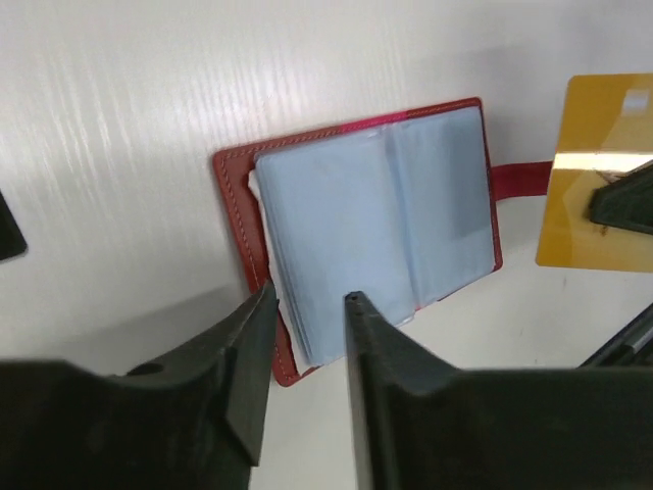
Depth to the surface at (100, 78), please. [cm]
It's about 12.7cm away.
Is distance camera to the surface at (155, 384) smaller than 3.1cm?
no
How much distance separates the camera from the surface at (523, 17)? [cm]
About 24.0cm from the camera.
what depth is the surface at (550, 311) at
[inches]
The depth is 11.9in.
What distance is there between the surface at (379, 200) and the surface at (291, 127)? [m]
About 0.053m.
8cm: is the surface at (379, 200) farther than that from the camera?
yes
